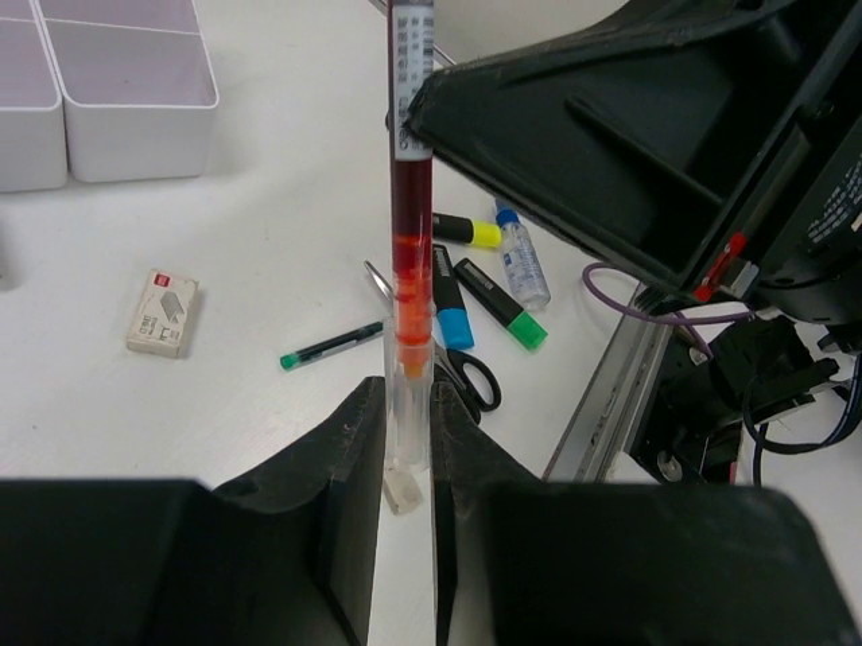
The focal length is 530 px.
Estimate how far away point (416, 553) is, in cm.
34.0
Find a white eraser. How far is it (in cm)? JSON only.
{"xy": [156, 333], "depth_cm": 32.1}
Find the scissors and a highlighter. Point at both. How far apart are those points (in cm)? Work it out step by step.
Scissors: pixel (450, 362), depth ≈ 41.8 cm
Highlighter: pixel (504, 308), depth ≈ 46.8 cm
Difference across the image ≈ 6.7 cm
Depth difference = 46.8 - 41.8 = 5.0 cm
Total distance = sqrt(difference across the image^2 + depth difference^2) = sqrt(6.7^2 + 5.0^2) = 8.4 cm
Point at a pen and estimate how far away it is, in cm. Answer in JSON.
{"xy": [367, 333], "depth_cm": 39.9}
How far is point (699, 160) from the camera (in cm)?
13.1
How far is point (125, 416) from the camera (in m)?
0.30
